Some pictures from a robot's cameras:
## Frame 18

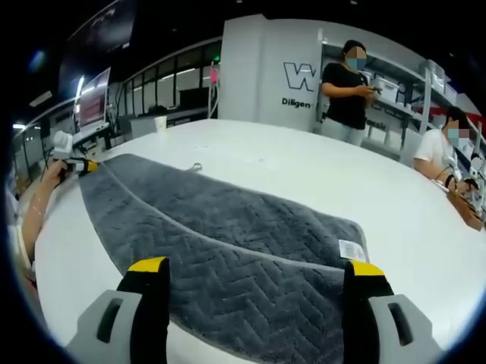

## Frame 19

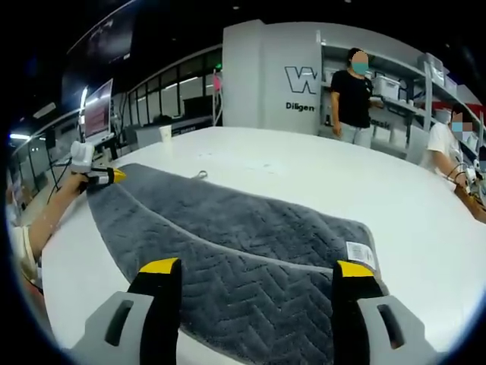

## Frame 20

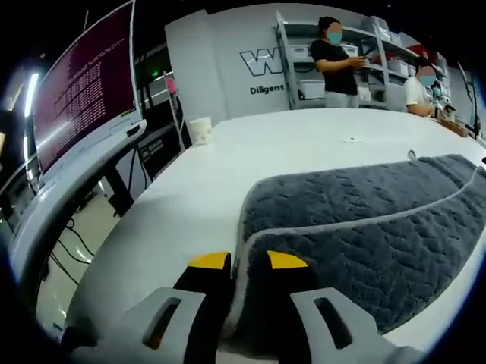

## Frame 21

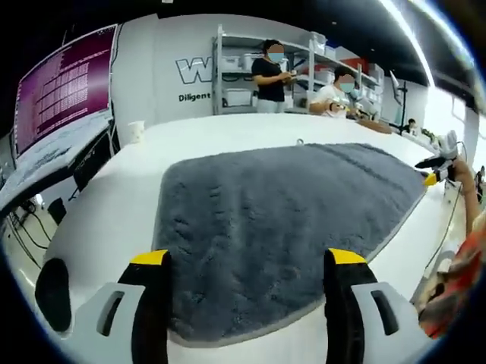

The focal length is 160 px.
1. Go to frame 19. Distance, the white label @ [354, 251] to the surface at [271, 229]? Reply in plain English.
roughly 4.6 in
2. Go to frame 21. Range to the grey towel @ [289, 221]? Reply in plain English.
The grey towel @ [289, 221] sits about 7.1 in away.
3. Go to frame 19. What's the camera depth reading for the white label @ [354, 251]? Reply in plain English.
Looks like 6.3 in.
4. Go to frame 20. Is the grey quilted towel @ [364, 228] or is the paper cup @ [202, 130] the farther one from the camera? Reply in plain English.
The paper cup is further away.
